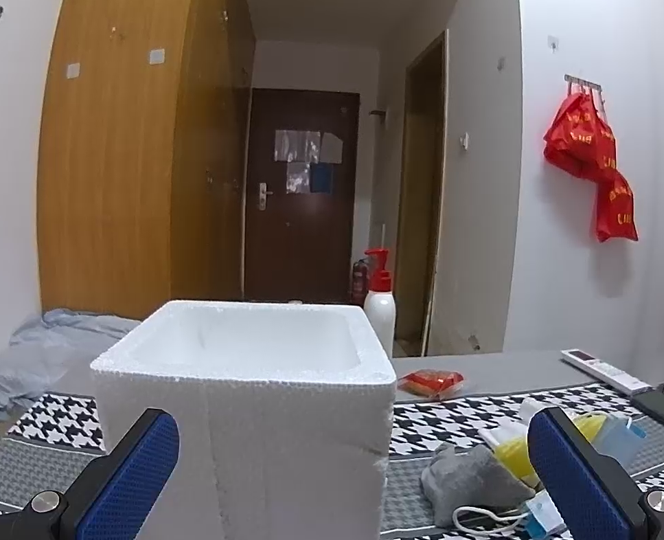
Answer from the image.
Prompt: From where this photo was taken, how far away is the spot at (215, 110)?
Response: 2.13 meters

Prompt: Which lies at the greater depth: the spot at (360, 295) or the spot at (559, 86)?
Response: the spot at (360, 295)

Prompt: The spot at (123, 162) closer than 0.7 meters to the lens?
Response: nope

Prompt: Can you tell how far the spot at (117, 463) is from the camera?
Response: 0.08 meters

Prompt: How far is it from the spot at (0, 168) over to the spot at (117, 463)?
Response: 1.53 meters

Prompt: How do the spot at (273, 522) and the spot at (0, 168) compare, which is closer to the camera?
Response: the spot at (273, 522)

